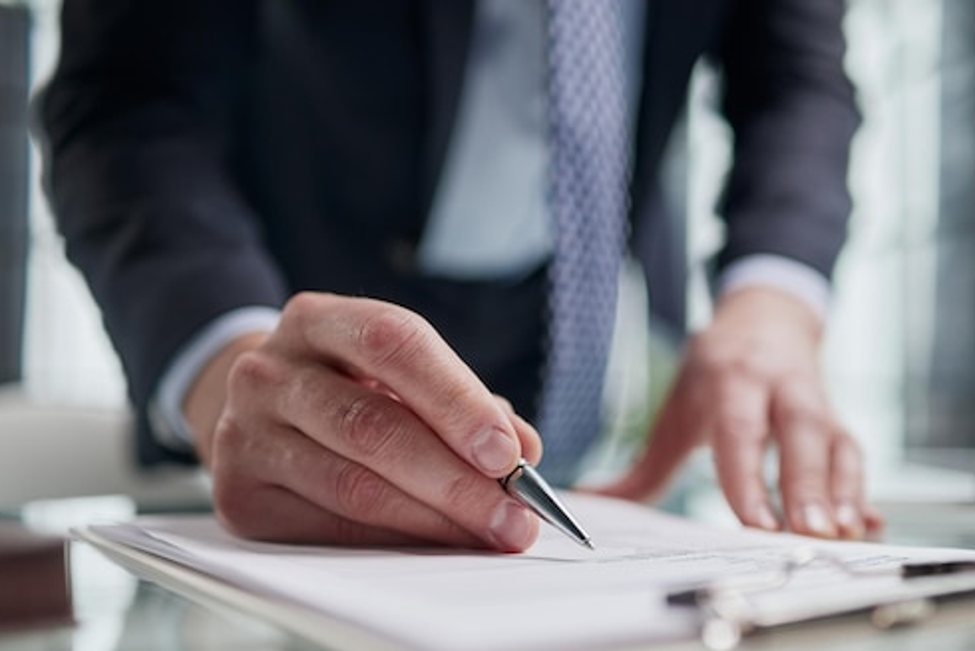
More than 2 centimetres wide: is that true of the silver pen located at (544, 500)? no
I'd like the distance from the camera to the silver pen located at (544, 500). (in centimetres) Number only. 40.5
